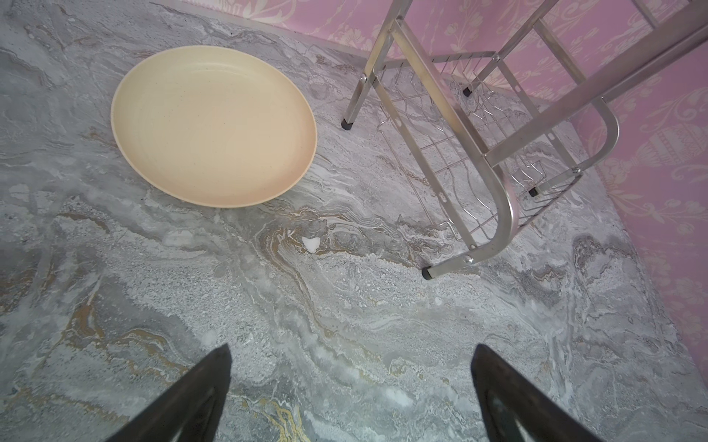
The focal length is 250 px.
[request] Estimate the left/right move needed to align the gripper with the dish rack near <492, 178>.
Options: left 120 mm | right 120 mm
[reply] right 120 mm
[request] sideways + vertical offset from gripper axis to the plain cream-yellow plate near <212, 120>
Options: right 159 mm, then up 51 mm | right 159 mm, then down 51 mm | left 159 mm, then up 51 mm | left 159 mm, then down 51 mm
[reply] left 159 mm, then up 51 mm
[request] Estimate how much forward motion is left before the fingertips come level with the plain cream-yellow plate near <212, 120>.
Options: 492 mm | 126 mm | 249 mm | 974 mm
[reply] 249 mm
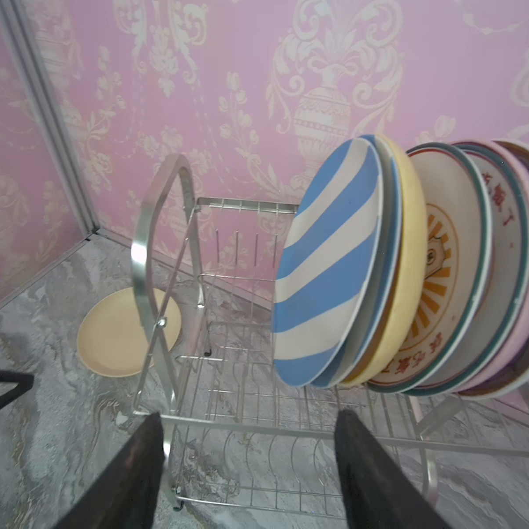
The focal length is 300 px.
[request] Estimate the left/right move needed to align the gripper with the blue-and-white striped plate near <335, 228>.
Options: right 75 mm | left 75 mm
[reply] right 75 mm
[request] Estimate how much forward motion is left before the fingertips come level with the blue-and-white striped plate near <335, 228>.
Options: 279 mm | 168 mm | 462 mm | 102 mm
[reply] 168 mm
